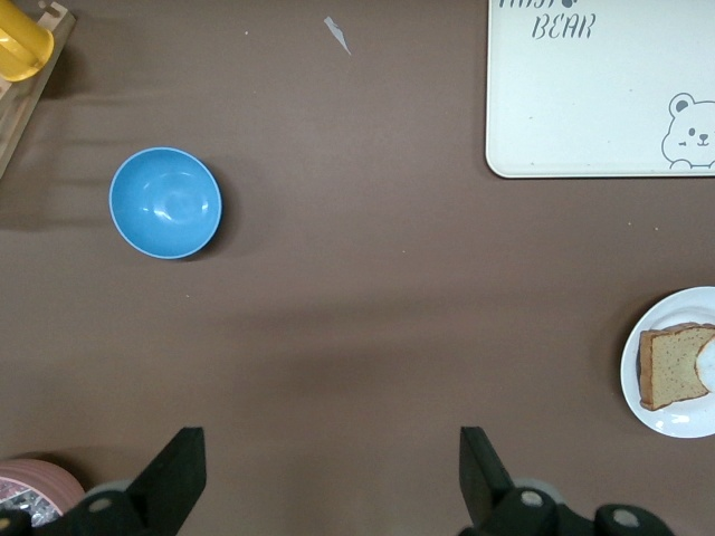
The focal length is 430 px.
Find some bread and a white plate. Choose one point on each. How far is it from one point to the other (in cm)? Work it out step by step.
Bread: at (668, 379), depth: about 60.2 cm
White plate: at (688, 418), depth: about 63.0 cm
Difference across the image: about 8.2 cm
Depth difference = 63.0 - 60.2 = 2.8 cm
Straight-line distance = sqrt(difference across the image^2 + depth difference^2) = sqrt(8.2^2 + 2.8^2) = 8.7 cm
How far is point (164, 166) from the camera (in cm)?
53.9
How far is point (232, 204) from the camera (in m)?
0.576
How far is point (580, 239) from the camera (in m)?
0.603
